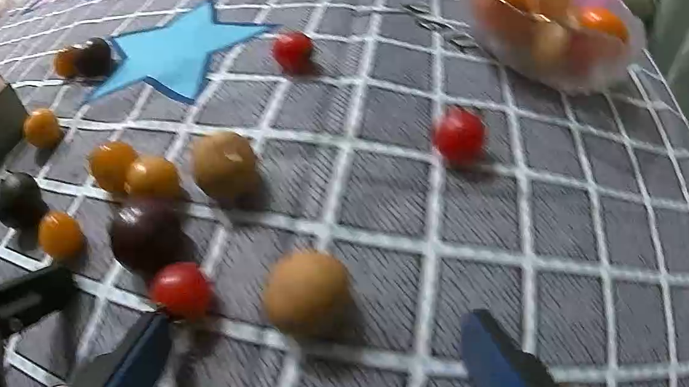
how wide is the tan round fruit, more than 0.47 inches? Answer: Yes
